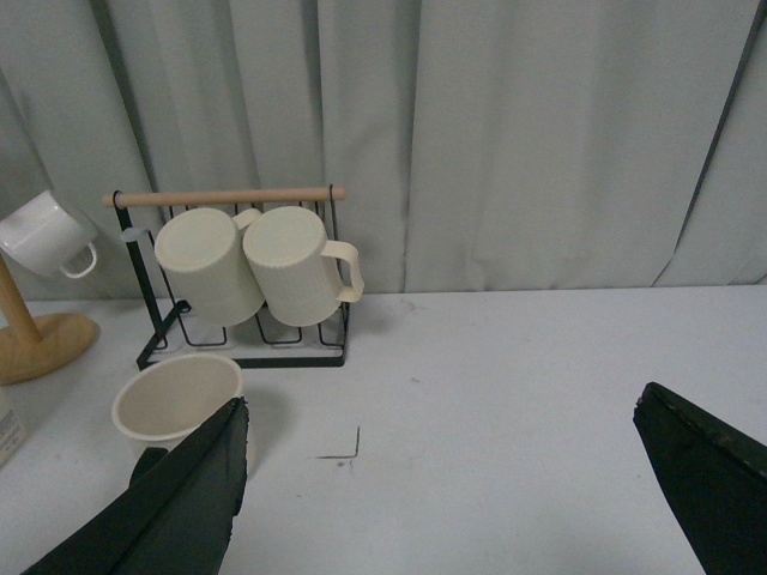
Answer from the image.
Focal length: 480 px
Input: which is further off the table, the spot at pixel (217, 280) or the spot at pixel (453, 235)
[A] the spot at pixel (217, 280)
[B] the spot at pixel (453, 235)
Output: A
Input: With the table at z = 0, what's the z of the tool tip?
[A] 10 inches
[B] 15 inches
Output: A
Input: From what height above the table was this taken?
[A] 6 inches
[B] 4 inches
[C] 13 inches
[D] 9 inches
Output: C
